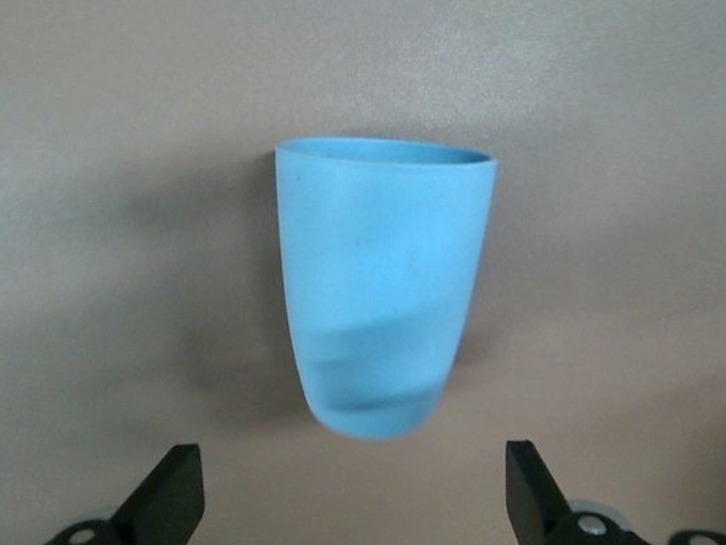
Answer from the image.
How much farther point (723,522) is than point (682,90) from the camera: 2.2 inches.
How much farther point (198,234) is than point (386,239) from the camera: 2.2 inches.
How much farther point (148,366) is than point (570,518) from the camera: 5.1 inches.
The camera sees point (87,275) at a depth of 8.8 inches.
